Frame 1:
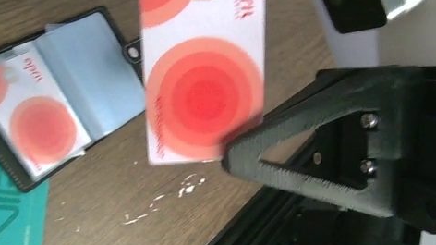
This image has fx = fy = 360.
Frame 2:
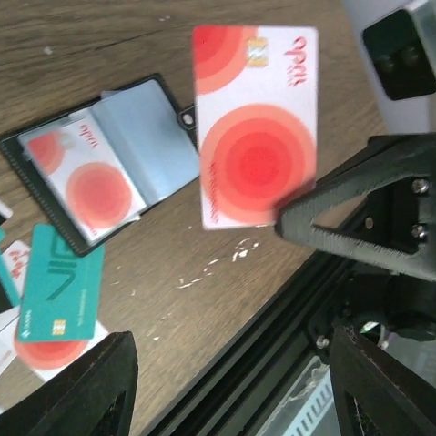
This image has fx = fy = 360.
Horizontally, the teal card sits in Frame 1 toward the left.
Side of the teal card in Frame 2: left.
